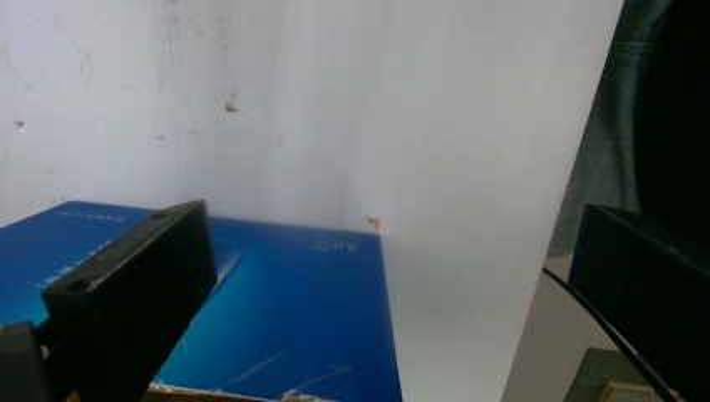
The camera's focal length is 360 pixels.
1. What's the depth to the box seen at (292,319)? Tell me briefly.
The depth at the box seen at (292,319) is 7.1 inches.
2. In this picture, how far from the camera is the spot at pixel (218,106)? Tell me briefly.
The spot at pixel (218,106) sits 10.2 inches from the camera.
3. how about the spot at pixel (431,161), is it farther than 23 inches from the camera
no
